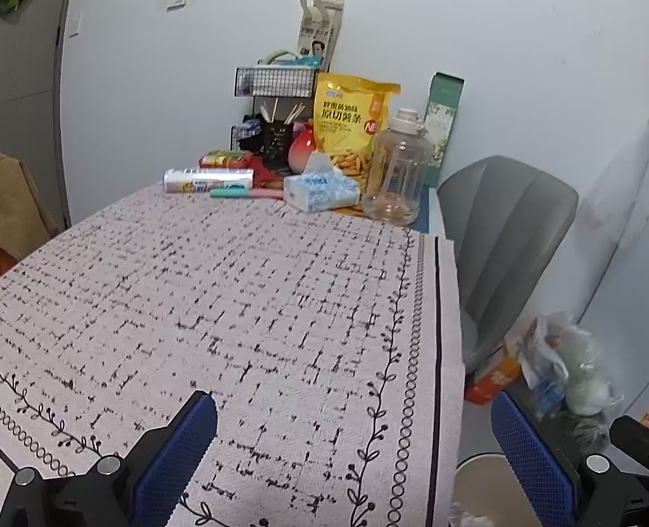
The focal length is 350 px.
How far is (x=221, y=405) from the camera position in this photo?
10.88 inches

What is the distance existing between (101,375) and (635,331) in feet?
4.203

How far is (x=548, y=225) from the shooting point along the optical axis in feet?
2.273

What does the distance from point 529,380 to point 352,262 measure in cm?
89.2

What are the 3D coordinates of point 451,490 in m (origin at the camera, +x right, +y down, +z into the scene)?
(0.102, 0.185, 0.224)

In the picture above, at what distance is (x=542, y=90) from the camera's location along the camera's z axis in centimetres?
82.8

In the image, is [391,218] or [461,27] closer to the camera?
[391,218]

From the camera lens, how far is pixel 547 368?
3.040 ft

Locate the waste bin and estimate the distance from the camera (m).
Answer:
[498,509], 0.580 m

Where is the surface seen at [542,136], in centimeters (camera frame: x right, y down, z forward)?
(68.3, -42.8, 89.6)

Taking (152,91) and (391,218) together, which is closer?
(391,218)

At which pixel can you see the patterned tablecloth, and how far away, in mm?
(218, 319), 375 mm

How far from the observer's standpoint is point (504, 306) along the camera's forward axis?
772 millimetres

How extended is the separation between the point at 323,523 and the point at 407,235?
53.4cm

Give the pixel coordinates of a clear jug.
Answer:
(398, 173)

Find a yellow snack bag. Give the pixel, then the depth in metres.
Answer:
(349, 122), 0.784 metres

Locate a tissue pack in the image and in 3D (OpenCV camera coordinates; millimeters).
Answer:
(321, 192), at (-6, -138, 666)

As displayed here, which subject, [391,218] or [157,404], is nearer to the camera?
[157,404]

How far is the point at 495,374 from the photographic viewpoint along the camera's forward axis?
109.1cm

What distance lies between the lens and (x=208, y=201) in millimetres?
676

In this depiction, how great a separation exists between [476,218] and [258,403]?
893 mm

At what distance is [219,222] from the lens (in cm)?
59.7
